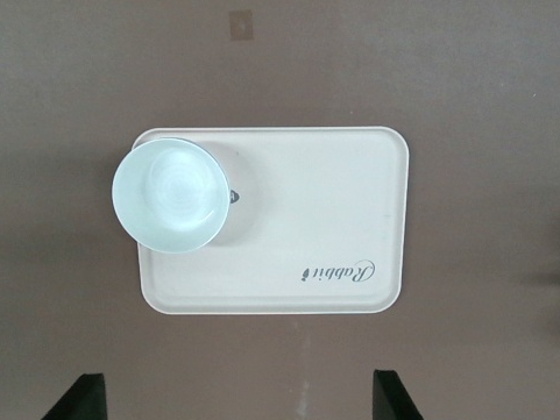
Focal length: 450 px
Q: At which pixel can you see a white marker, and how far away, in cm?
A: No white marker in this image
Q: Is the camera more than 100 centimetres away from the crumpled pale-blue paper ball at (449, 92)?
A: Not in the image
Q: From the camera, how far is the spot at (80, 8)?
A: 46.4 centimetres
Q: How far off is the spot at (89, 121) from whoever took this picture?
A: 49.1 centimetres
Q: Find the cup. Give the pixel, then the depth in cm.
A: (170, 194), 49.4 centimetres
